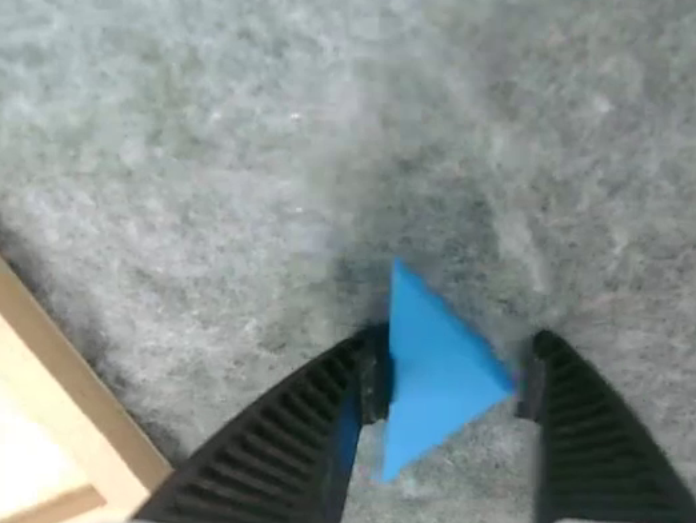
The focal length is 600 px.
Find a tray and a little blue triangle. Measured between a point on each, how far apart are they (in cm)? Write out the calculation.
Tray: pixel (75, 392), depth ≈ 12.5 cm
Little blue triangle: pixel (442, 387), depth ≈ 12.4 cm
Offset in the image plane ≈ 7.5 cm
Depth offset = 12.5 - 12.4 = 0.1 cm
Straight-line distance = √(offset in the image plane² + depth offset²) = √(7.5² + 0.1²) = 7.5 cm
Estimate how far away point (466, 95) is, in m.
0.103
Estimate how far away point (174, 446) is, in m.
0.135
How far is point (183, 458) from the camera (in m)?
0.137
